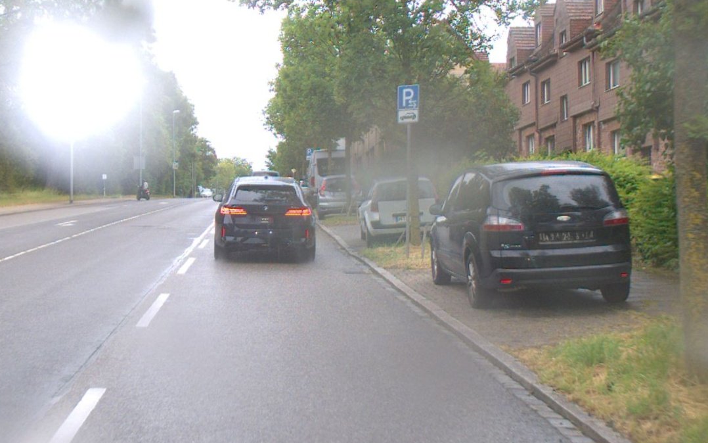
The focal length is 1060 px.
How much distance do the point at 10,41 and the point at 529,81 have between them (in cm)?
2954

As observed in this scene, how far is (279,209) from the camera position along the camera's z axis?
18719 millimetres

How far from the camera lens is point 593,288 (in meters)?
12.7

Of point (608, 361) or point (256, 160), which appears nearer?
point (608, 361)

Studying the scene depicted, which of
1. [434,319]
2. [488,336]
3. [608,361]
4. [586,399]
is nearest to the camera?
[586,399]

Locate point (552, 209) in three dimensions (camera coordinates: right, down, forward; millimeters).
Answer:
(2185, -135, 11989)

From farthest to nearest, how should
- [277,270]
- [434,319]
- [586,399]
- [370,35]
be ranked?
[370,35]
[277,270]
[434,319]
[586,399]

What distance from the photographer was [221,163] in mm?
18651

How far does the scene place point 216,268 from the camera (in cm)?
1813

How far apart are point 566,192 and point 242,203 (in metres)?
7.81

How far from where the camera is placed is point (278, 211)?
61.2 ft

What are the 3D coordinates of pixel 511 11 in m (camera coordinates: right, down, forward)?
(3.12, -3.95, 21.14)

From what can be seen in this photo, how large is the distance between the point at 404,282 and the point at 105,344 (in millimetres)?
6948

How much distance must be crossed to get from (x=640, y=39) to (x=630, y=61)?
0.38 meters

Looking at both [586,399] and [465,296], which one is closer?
[586,399]

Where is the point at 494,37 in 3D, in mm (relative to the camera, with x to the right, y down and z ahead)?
(2739, -3425, 20891)

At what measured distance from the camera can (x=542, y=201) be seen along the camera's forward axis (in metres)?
12.0

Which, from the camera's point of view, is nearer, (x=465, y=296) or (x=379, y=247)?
(x=465, y=296)

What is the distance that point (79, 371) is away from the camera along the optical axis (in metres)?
8.13

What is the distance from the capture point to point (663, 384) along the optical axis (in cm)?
699

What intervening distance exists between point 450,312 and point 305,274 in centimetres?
487

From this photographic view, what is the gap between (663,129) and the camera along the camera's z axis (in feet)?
56.0

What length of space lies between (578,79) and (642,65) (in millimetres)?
32527
